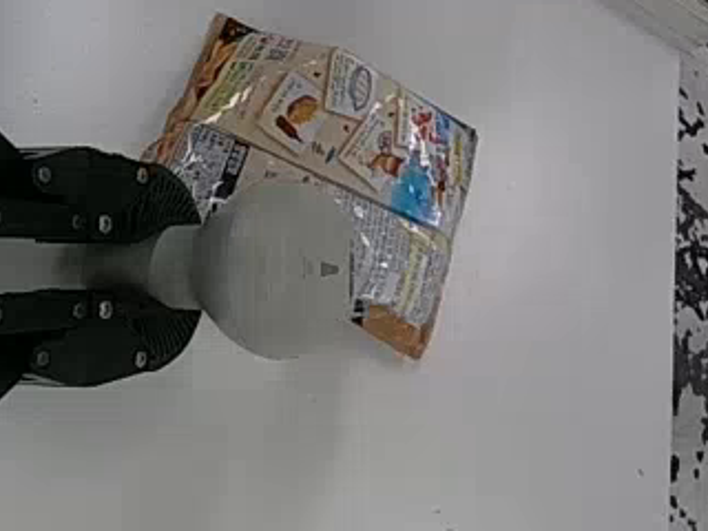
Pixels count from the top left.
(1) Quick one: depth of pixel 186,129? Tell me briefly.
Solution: Roughly 25.3 centimeters.
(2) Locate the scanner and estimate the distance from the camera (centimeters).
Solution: This photo doesn't show any scanner.
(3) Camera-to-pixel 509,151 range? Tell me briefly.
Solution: 39.1 centimeters, roughly.
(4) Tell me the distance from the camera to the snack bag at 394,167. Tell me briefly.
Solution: That's 28.9 centimeters.
